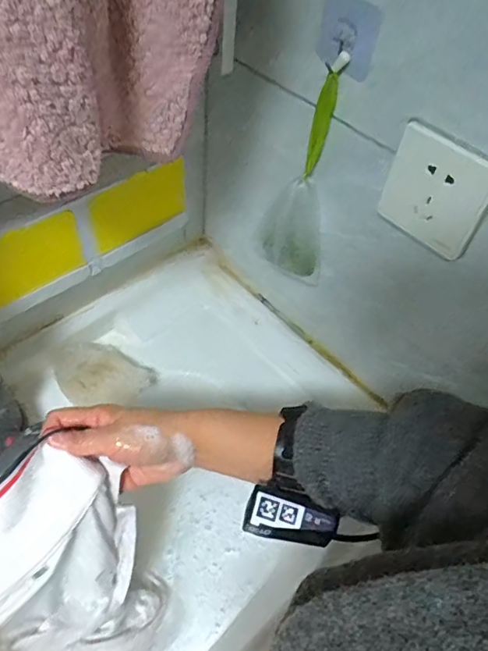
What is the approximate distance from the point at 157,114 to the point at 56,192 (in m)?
0.099

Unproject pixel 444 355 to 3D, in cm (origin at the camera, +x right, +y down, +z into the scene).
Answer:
(20.8, 3.1, 52.7)

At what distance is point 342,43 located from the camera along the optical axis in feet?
1.352

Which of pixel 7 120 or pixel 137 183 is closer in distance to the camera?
pixel 7 120

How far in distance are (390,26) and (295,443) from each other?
31.9 cm

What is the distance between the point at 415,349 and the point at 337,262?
126 millimetres

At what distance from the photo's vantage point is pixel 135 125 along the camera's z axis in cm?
35.4

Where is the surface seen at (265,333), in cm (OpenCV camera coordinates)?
(3.0, 1.1, 70.3)

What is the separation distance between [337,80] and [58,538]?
439 mm

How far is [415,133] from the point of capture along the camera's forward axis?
0.405m

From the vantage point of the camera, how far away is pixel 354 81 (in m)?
0.426

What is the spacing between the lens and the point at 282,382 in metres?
0.672

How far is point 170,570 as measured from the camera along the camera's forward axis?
586 mm

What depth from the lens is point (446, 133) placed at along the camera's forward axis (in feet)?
1.276

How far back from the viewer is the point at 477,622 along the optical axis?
0.208m

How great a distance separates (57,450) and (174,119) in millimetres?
263

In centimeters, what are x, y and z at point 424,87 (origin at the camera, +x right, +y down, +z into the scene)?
(13.3, -17.6, 37.6)

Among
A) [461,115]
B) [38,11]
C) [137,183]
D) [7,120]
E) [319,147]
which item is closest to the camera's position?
[38,11]

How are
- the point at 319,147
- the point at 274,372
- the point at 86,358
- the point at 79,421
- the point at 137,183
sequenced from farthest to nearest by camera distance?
the point at 274,372 > the point at 86,358 > the point at 137,183 > the point at 319,147 > the point at 79,421

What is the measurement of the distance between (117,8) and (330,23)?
0.195 meters

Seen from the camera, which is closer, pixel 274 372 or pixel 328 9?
pixel 328 9

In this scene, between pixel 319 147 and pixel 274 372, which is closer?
pixel 319 147

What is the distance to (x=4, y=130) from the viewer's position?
259 millimetres
